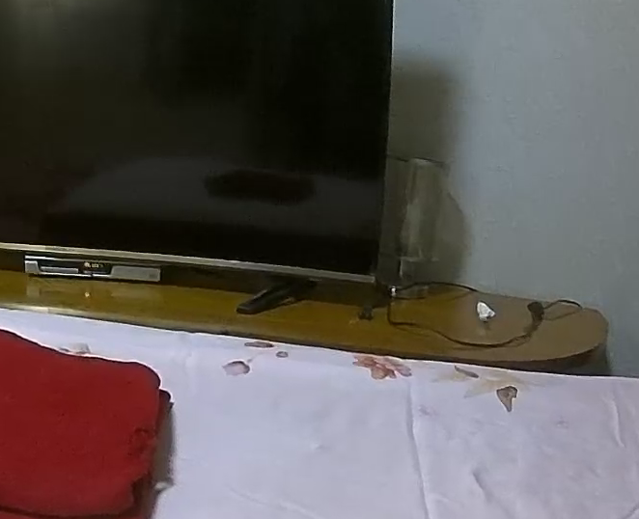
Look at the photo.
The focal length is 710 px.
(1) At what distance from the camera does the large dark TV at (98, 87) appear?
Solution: approx. 1175 mm
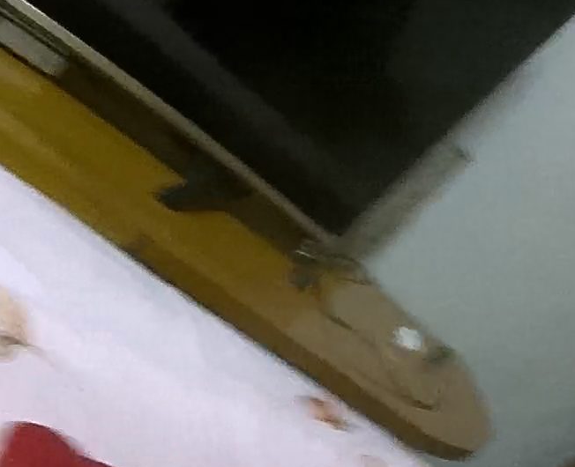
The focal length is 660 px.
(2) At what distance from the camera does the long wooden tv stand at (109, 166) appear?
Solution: approx. 640 mm
